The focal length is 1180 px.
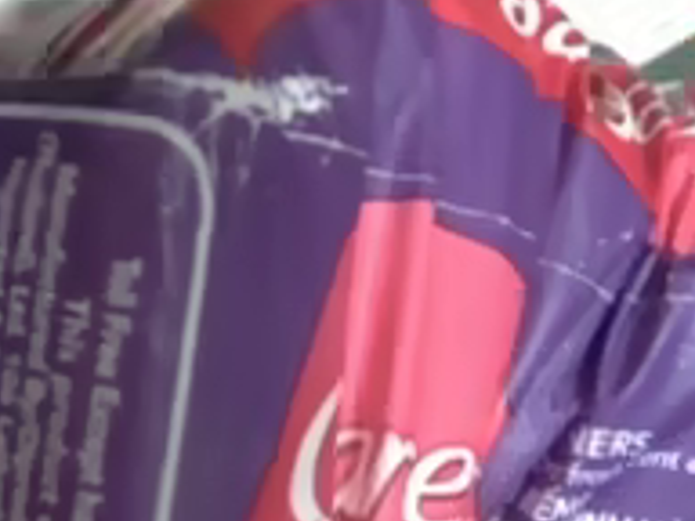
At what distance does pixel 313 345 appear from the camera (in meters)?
0.068

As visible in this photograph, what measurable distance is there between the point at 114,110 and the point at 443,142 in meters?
0.020

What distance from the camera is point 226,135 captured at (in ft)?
0.228

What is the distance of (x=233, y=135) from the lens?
2.73 inches

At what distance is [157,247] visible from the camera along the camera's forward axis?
0.223ft

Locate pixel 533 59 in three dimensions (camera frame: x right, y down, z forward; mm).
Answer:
(13, -14, 87)

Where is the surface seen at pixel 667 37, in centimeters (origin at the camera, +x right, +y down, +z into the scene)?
(3.6, -2.6, 14.6)

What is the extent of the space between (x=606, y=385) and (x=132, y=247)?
0.141 feet

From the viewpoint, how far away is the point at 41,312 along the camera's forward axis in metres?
0.069

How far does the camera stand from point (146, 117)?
7.0 cm

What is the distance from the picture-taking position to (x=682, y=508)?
0.326 ft

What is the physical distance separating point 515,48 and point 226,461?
3.7 cm

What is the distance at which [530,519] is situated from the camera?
9.6cm

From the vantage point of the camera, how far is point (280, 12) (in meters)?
0.074

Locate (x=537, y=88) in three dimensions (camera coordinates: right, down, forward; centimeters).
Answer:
(1.3, -1.2, 8.6)
